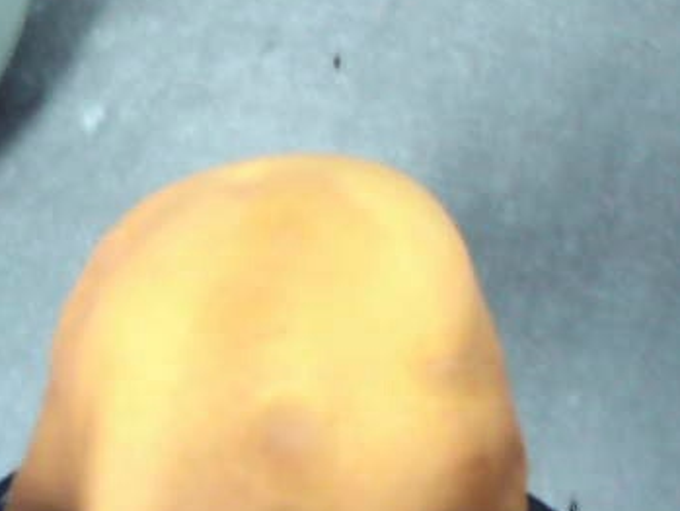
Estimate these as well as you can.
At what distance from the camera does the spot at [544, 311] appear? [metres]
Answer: 0.290 metres
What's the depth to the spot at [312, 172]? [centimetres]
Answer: 10.0 centimetres
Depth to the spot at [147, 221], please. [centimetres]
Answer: 9.7 centimetres
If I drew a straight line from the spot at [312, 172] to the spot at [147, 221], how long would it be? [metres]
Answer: 0.019 metres
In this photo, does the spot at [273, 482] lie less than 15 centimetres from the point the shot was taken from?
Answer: yes
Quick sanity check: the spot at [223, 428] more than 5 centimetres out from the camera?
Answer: yes
